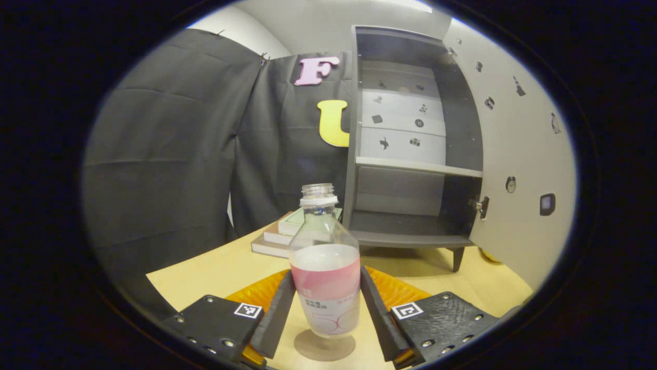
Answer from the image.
Q: I'd like the distance from the camera to the spot at pixel <337, 161>. Reply in plain English.
A: The depth is 0.937 meters.
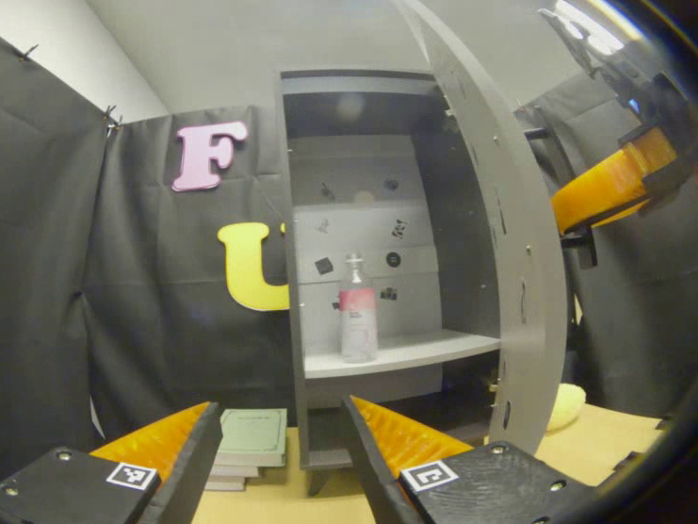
Q: I'd like the distance from the camera to the cabinet door at pixel <497, 221>. Reply in plain English.
A: The depth is 0.509 meters.
